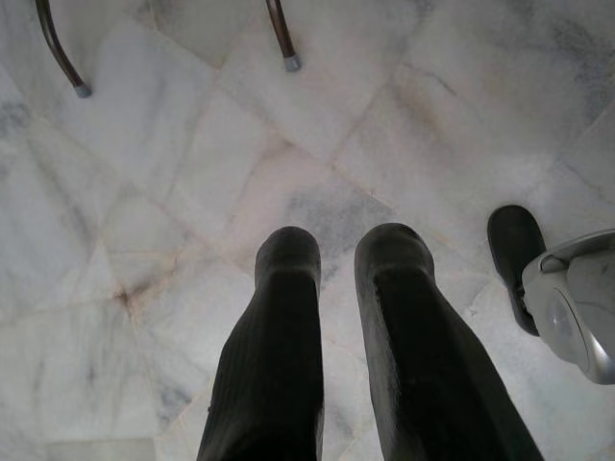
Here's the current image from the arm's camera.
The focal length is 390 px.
- How far apart, point to point, are the surface at (586,339) and the surface at (555,230), in mm? Leave out the unit.
= 331
- How far apart, point to point, are the surface at (179,202) and the surface at (179,190), in mm? Leave out the unit.
= 21
- How far apart, point to point, are the surface at (449,313) and the surface at (217,105), in mm? Leave out the unit.
= 683
